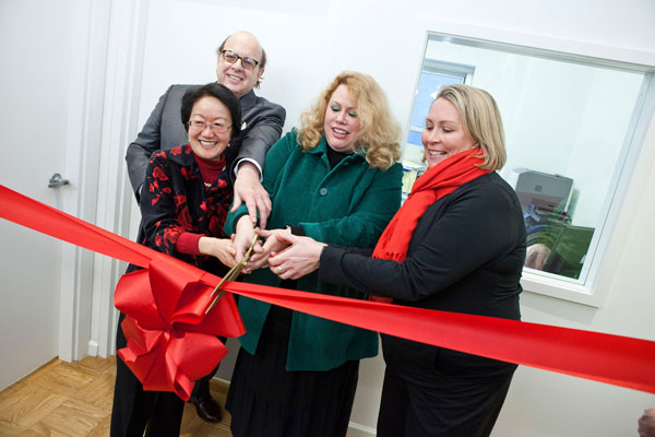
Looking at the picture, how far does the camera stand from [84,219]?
2266 millimetres

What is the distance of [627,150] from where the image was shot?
1.91 meters

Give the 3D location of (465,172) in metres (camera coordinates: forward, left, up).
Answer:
(1.20, -0.45, 0.15)

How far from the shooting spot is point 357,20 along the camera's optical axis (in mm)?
1832

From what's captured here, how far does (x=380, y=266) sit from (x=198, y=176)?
78cm

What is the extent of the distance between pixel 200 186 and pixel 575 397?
227 cm

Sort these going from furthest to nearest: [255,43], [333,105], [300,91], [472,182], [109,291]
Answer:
1. [109,291]
2. [300,91]
3. [255,43]
4. [333,105]
5. [472,182]

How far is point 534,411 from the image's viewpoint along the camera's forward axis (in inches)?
83.1

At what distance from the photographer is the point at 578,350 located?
106 cm

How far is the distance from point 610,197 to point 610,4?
0.92 meters

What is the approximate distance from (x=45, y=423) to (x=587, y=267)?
3043 mm

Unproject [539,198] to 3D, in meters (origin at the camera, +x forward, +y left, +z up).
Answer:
(2.12, -1.22, 0.12)

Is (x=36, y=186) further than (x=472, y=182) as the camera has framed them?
Yes

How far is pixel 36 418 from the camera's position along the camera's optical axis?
1999 millimetres

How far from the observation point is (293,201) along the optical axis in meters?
1.41

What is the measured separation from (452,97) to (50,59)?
6.99 feet

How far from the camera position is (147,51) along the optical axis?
86.5 inches

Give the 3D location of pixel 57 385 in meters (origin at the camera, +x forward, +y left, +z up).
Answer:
(2.26, 1.65, -1.02)

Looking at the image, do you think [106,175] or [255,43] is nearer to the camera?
[255,43]

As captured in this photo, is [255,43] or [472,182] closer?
[472,182]

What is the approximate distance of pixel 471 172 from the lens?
1.19 m

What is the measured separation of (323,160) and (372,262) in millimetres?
460

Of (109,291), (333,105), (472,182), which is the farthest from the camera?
(109,291)
